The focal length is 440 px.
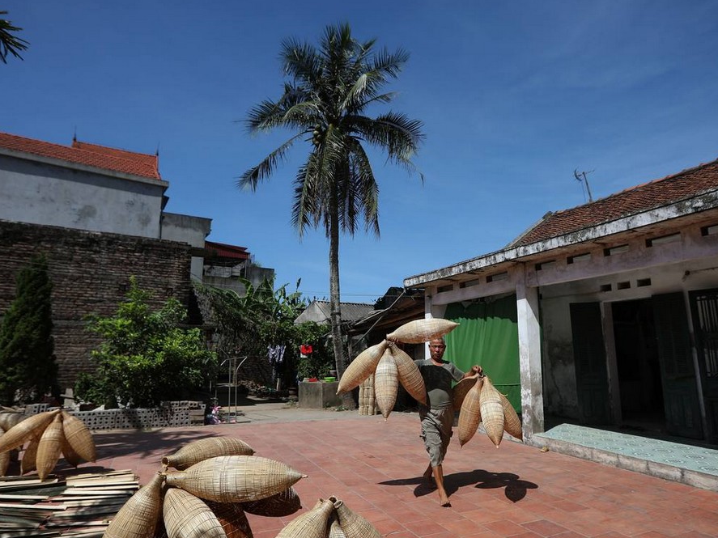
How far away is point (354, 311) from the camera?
70.9ft

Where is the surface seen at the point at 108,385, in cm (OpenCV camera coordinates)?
(-561, 265, 1073)

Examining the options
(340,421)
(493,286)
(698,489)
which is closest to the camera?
(698,489)

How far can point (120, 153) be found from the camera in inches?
1014

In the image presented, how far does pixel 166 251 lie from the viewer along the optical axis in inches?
635

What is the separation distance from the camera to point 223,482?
2.59 m

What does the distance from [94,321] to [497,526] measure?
42.7ft

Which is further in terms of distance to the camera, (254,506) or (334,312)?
(334,312)

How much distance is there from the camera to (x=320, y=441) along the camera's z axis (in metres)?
8.19

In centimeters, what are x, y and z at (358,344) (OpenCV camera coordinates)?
(4, 255, 1506)

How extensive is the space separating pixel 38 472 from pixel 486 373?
6804 mm

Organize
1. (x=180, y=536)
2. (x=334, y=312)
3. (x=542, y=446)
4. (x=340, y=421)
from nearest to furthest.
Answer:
(x=180, y=536), (x=542, y=446), (x=340, y=421), (x=334, y=312)

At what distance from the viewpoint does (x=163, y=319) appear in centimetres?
1234

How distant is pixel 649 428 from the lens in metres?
7.45

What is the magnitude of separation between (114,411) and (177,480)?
29.4 ft

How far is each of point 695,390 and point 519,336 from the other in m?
2.84

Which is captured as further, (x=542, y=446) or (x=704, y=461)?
(x=542, y=446)

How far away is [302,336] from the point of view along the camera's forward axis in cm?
1753

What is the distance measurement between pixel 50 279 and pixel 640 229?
614 inches

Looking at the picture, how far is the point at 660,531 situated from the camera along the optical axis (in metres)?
3.57

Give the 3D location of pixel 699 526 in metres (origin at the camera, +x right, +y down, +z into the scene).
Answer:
(3.05, 2.31, 3.63)

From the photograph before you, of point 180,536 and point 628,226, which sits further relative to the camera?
point 628,226

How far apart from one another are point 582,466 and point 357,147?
34.6 feet
